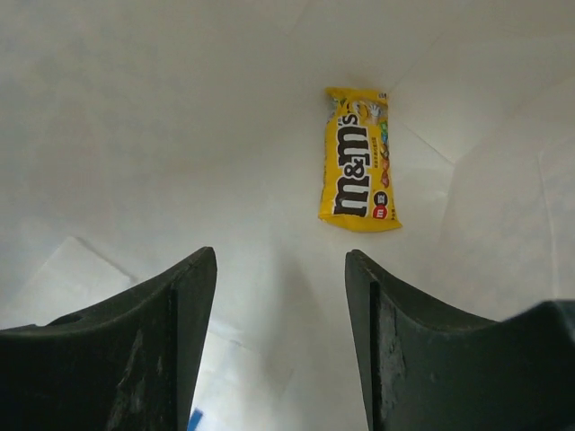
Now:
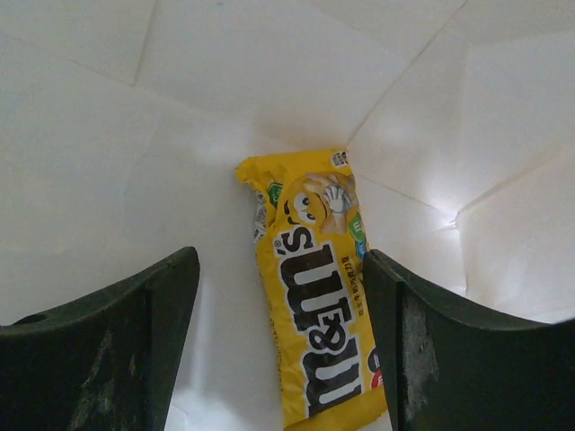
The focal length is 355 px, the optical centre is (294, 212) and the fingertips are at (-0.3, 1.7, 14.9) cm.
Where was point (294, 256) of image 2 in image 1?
[346, 126]
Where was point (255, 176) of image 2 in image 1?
[335, 91]
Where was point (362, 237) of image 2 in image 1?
[386, 133]
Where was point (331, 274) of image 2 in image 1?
[363, 140]
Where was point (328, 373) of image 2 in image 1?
[350, 189]
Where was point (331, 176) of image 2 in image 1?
[376, 102]
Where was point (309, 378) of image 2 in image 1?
[339, 191]
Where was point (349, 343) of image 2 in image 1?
[365, 177]
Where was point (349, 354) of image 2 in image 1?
[364, 183]
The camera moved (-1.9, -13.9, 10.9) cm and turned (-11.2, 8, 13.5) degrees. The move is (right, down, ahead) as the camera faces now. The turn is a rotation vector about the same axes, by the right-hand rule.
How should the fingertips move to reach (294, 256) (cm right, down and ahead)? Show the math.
Match in image 1: (346, 126)
Lens distortion: small
Without the rotation = (346, 126) rotated by (11.2, -8, -13.5) degrees = (267, 45)
Shift in y = 45 - 256 = -211 px
Pixels from centre = 45 - 212 = -167 px
Depth = (focal length * move down - pixels from centre * move ahead) / shift = (355 * (-13.9) - (-167) * 10.9) / (-211) = (-4934.5 - (-1820.3)) / (-211) = -3114.2 / (-211) = 14.8 cm
Right of the camera = (x - centre x) * depth / focal length = (294 - 294) * 14.8 / 355 = 0.0 cm
Down from the camera = (y - centre y) * depth / focal length = (256 - 212) * 14.8 / 355 = 1.8 cm
Offset = (right, down, depth) - fingertips = (0.0, 1.8, 14.8) - (-0.3, 1.7, 14.9) = (0.3, 0.1, -0.1) cm
Is that point where the fingertips would close? yes
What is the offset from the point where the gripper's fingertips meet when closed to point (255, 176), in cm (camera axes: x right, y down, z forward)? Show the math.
Match in image 1: (335, 91)
Lens distortion: small
Without the rotation = (335, 91) rotated by (11.2, -8, -13.5) degrees = (246, 7)
Shift in y = 7 - 176 = -169 px
Pixels from centre = 7 - 212 = -205 px
Depth = (focal length * move down - pixels from centre * move ahead) / shift = (355 * (-13.9) - (-205) * 10.9) / (-169) = (-4934.5 - (-2234.5)) / (-169) = -2700 / (-169) = 16.0 cm
Right of the camera = (x - centre x) * depth / focal length = (255 - 294) * 16.0 / 355 = -1.8 cm
Down from the camera = (y - centre y) * depth / focal length = (176 - 212) * 16.0 / 355 = -1.6 cm
Offset = (right, down, depth) - fingertips = (-1.8, -1.6, 16.0) - (-0.3, 1.7, 14.9) = (-1.5, -3.3, 1.1) cm
Is that point where the fingertips would close? no
